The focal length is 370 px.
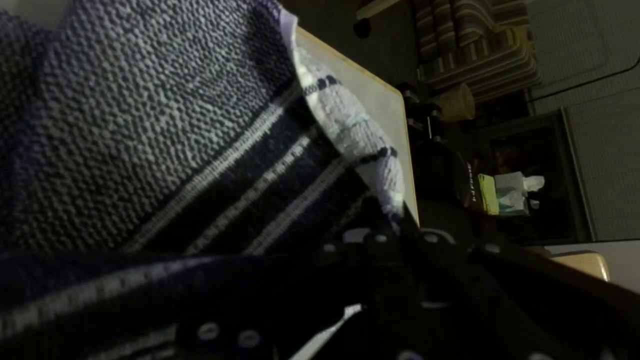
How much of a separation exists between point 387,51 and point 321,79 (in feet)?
8.46

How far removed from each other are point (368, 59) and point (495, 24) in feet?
5.76

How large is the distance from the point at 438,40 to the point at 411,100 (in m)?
0.79

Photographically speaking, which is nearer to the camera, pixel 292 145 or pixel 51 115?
pixel 51 115

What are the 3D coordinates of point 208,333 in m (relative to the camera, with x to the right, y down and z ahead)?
(-0.025, 0.035, 0.084)

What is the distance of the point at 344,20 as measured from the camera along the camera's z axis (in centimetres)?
217.2

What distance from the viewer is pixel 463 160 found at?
187.1 centimetres

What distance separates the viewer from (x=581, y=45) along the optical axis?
342.1 centimetres

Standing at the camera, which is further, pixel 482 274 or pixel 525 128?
pixel 525 128

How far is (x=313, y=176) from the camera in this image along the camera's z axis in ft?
0.61

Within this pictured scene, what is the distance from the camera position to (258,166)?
184 millimetres

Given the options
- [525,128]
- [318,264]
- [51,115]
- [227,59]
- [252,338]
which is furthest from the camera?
[525,128]

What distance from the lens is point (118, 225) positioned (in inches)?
6.15

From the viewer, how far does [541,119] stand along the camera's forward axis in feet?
11.66

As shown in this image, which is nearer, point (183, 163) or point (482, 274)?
point (482, 274)

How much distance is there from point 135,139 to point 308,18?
6.217 feet

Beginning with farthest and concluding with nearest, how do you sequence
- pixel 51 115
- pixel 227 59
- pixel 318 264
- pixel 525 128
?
pixel 525 128 → pixel 227 59 → pixel 51 115 → pixel 318 264

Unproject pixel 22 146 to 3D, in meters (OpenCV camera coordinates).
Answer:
(-0.117, -0.014, 0.145)

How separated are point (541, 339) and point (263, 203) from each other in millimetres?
130

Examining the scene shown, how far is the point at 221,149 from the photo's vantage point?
0.18 m

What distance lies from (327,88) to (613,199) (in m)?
3.86

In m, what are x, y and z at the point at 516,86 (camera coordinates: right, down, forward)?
(1.728, -0.833, 3.211)

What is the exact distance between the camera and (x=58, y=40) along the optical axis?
157 millimetres
